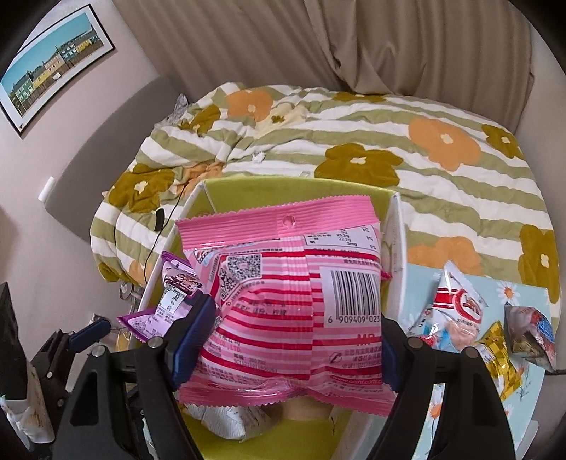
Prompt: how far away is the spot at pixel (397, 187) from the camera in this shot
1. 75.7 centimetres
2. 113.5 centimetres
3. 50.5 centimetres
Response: 3

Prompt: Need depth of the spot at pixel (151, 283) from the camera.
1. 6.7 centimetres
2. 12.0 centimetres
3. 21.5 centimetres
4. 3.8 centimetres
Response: 3

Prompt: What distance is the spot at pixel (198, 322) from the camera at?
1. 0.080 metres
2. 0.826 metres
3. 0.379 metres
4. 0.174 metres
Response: 1

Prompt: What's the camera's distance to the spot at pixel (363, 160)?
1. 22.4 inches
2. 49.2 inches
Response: 1

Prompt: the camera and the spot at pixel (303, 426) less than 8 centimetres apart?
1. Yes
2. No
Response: 2

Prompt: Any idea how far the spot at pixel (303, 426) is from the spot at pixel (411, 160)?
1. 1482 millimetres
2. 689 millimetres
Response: 2

